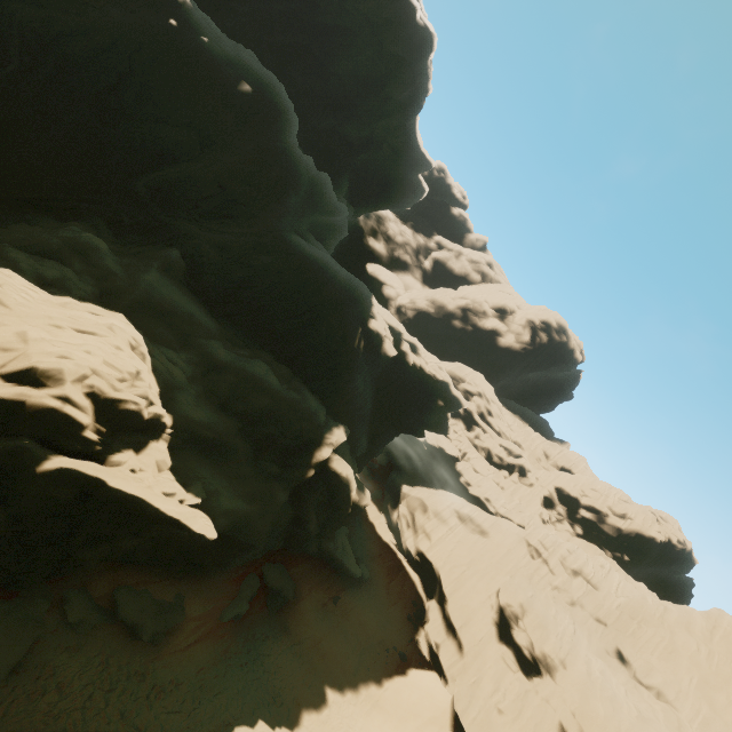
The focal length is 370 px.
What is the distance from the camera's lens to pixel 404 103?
45188 mm

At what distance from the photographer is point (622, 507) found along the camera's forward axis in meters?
51.7

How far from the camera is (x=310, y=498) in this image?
24.6m

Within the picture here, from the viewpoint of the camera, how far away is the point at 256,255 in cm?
2758

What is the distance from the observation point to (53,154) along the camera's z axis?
20.5 m

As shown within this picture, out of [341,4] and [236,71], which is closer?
[236,71]

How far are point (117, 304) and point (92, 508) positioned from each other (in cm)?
973

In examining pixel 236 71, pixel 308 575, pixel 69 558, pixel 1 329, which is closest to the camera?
pixel 1 329

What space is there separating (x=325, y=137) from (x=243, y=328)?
97.5 feet

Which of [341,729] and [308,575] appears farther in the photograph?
[308,575]

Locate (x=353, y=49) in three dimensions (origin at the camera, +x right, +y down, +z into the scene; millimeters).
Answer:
(-1199, -31565, 36531)

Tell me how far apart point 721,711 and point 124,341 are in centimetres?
4388

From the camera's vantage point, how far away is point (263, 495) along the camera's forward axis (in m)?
20.5

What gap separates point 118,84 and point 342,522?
98.3ft

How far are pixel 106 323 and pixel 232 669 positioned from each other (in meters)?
19.9

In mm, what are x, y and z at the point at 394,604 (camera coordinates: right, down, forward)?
(2689, 22886, 35125)

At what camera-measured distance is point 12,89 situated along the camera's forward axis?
17.9 m

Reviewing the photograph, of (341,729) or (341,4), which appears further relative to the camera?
(341,4)

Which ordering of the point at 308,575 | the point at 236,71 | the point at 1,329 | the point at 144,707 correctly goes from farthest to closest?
1. the point at 308,575
2. the point at 236,71
3. the point at 144,707
4. the point at 1,329

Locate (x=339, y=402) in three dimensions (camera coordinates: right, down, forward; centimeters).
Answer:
(-227, 304, 3089)

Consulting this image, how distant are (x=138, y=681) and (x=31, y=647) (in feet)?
15.8

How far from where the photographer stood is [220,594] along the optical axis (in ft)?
71.0

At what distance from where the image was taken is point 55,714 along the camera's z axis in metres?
13.8
